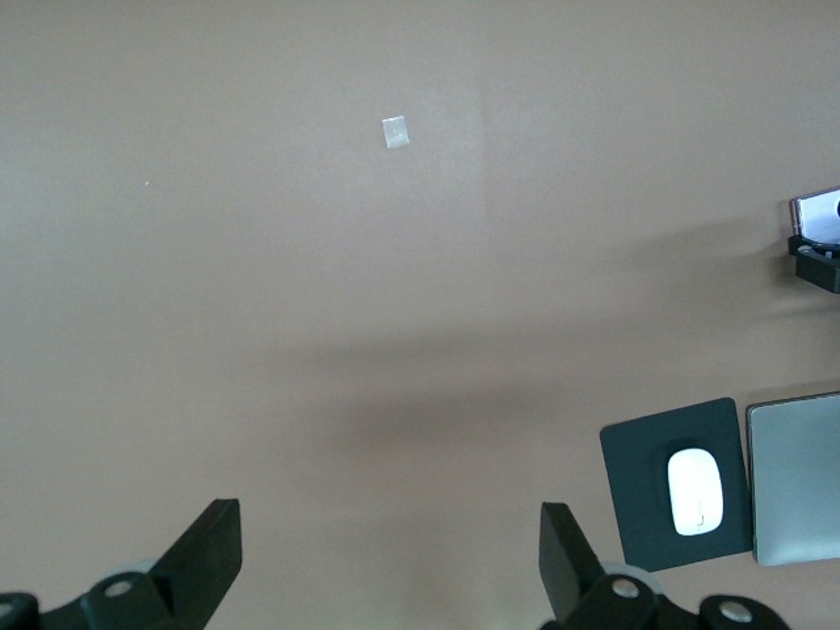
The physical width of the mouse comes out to 6.1 centimetres.
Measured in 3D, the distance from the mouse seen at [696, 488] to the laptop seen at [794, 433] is 13.0 centimetres.
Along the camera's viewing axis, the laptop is 59.0 centimetres out.
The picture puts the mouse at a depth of 59.9 centimetres.
